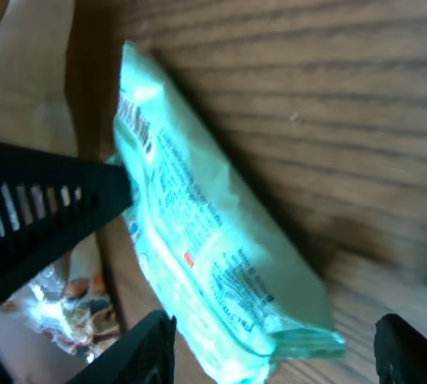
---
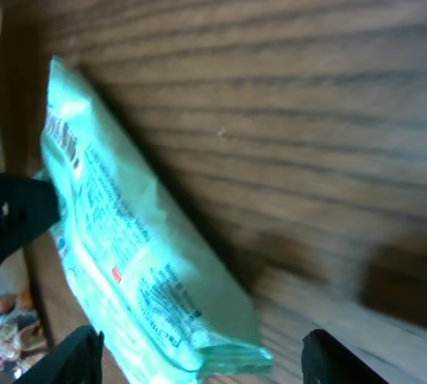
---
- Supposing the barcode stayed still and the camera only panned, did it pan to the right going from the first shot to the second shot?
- Yes.
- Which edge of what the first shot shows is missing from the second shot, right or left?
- Left.
